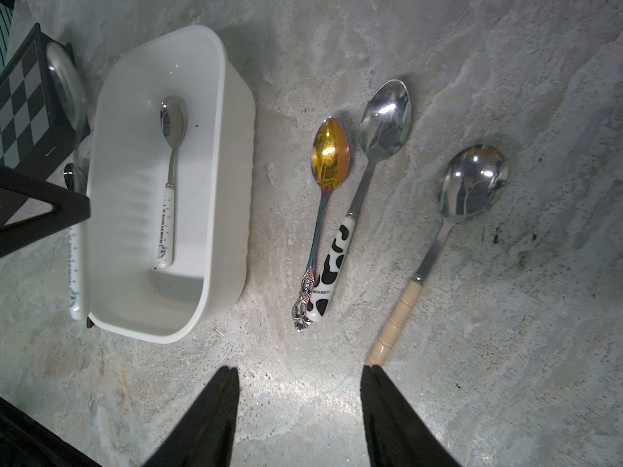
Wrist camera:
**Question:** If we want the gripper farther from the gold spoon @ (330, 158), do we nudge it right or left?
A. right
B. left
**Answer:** B.

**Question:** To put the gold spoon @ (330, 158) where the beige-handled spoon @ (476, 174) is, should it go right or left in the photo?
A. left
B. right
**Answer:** B.

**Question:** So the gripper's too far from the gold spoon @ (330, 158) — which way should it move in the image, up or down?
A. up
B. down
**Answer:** A.

